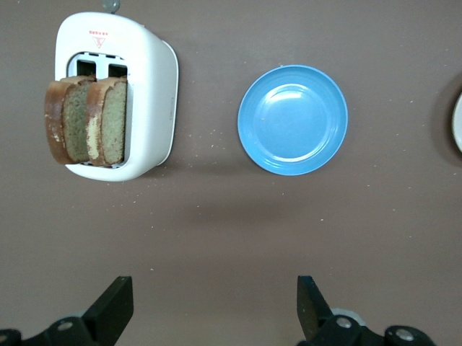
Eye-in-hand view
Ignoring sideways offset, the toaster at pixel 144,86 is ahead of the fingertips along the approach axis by 21.8 cm.
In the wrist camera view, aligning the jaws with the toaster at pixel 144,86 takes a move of 10.7 cm left and 16.2 cm up.
